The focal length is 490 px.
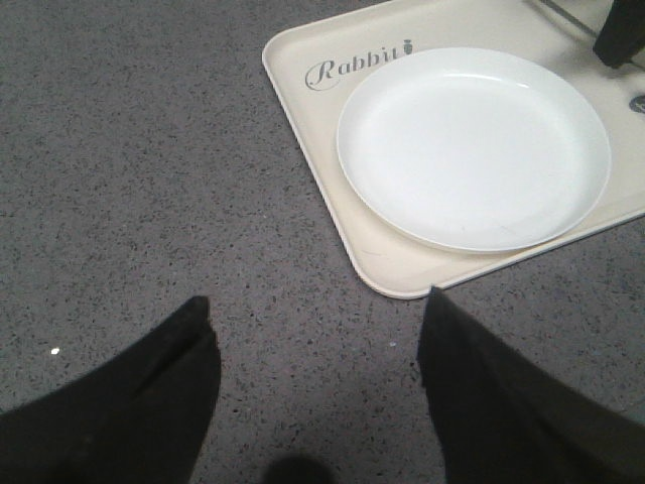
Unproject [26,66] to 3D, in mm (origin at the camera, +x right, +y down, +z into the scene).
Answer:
(-264, -137, 444)

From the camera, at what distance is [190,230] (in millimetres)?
339

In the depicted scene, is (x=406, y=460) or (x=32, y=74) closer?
(x=406, y=460)

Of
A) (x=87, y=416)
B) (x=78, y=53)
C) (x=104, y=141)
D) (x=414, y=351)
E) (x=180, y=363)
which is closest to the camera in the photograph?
(x=87, y=416)

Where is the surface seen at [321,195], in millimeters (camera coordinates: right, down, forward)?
(-1, -17, 349)

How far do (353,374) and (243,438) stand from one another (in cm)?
6.8

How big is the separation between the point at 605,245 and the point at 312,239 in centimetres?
18.6

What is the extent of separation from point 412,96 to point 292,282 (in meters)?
0.18

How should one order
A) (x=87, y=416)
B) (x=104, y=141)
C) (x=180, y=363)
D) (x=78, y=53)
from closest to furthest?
(x=87, y=416), (x=180, y=363), (x=104, y=141), (x=78, y=53)

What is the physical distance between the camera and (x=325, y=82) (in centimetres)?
40.9

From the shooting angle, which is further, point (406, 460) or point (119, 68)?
point (119, 68)

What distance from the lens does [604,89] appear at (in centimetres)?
38.5

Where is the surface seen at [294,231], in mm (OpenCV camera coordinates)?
(-19, 8, 334)

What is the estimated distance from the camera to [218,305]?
0.31 meters

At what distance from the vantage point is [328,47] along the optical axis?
432mm

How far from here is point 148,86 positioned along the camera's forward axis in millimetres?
420

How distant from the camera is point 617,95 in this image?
0.38m

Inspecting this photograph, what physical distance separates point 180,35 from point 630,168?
38.3 cm

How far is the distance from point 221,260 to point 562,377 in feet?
0.70

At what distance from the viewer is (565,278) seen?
30.5 cm

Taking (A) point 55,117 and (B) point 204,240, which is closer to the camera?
(B) point 204,240

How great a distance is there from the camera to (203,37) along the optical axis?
45.1 centimetres
